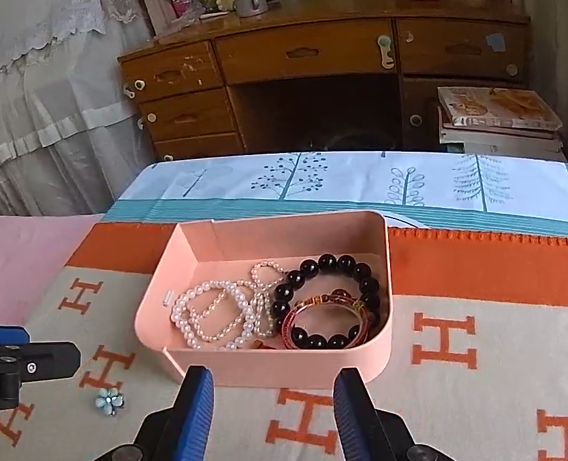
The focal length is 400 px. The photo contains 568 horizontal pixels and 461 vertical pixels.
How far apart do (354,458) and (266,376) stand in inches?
6.68

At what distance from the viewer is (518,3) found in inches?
33.05

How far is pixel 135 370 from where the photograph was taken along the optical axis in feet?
0.953

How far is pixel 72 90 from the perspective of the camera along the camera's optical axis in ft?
3.782

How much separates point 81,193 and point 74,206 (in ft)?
0.355

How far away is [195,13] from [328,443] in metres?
1.502

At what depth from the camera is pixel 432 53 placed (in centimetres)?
89.9

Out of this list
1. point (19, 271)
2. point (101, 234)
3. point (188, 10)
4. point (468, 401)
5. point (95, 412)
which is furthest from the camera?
point (188, 10)

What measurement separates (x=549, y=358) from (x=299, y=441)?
181 millimetres

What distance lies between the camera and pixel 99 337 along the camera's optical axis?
327 mm

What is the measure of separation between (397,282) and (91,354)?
0.881 feet

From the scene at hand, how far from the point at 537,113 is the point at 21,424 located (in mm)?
960

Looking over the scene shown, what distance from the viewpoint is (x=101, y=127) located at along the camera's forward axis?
125.6 centimetres

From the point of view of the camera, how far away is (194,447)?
0.276 feet

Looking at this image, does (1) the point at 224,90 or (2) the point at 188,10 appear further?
(2) the point at 188,10

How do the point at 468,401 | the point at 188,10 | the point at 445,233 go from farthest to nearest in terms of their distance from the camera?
the point at 188,10 > the point at 445,233 > the point at 468,401

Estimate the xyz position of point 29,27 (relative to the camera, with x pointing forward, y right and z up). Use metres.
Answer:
(1.163, -0.950, 0.815)

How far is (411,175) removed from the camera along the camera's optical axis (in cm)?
41.5

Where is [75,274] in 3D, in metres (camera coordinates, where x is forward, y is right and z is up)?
(0.408, -0.235, -0.044)

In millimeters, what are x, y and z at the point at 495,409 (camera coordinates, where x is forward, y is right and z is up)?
(208, 135, -108)

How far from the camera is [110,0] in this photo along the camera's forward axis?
45.42 inches

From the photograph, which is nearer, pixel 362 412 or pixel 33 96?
pixel 362 412
